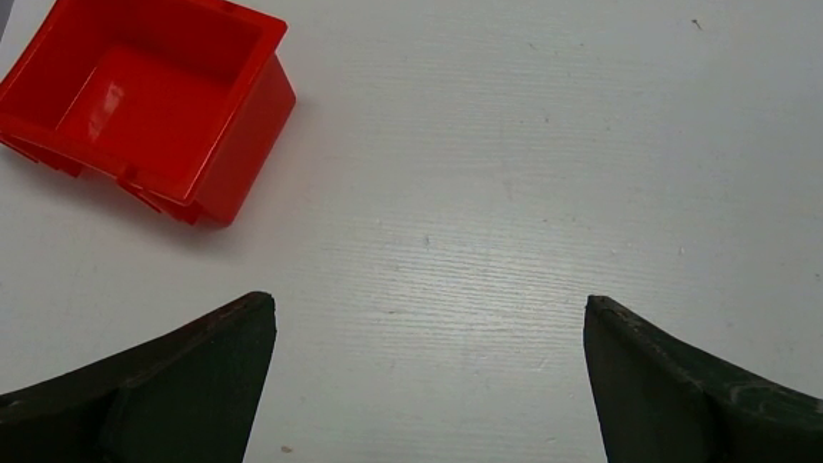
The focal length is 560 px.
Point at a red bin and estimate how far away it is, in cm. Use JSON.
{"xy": [143, 83], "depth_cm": 39.2}
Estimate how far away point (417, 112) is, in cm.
39.1
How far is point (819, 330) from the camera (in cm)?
35.3
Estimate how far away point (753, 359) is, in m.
0.348
